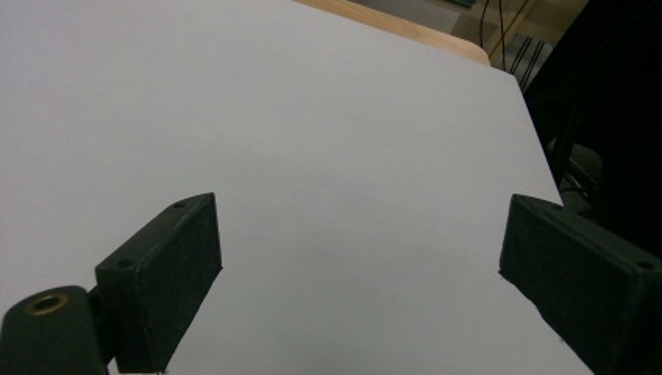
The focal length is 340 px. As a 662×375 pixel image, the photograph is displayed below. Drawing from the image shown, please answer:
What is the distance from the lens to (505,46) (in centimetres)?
124.8

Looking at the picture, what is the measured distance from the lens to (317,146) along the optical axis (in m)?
0.217

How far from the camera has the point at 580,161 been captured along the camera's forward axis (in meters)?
1.209

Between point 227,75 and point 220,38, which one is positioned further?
point 220,38

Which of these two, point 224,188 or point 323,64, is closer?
point 224,188

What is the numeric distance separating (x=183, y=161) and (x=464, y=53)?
1.150 ft

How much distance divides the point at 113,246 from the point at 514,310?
0.644 ft

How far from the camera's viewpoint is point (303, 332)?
14.4 centimetres

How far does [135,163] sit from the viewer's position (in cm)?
17.7

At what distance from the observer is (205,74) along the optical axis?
0.772ft

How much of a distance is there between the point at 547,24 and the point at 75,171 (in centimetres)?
145.6

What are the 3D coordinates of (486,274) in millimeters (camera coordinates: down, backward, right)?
(48, -186, 86)

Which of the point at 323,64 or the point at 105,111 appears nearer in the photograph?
the point at 105,111

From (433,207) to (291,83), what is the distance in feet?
0.444

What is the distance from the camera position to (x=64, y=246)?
14.3cm

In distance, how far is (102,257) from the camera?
0.143m

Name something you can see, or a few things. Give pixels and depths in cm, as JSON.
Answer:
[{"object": "bare white worktop", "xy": [313, 141], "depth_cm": 21.8}]

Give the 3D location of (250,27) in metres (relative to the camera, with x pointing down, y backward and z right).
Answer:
(-0.136, -0.288, -0.068)
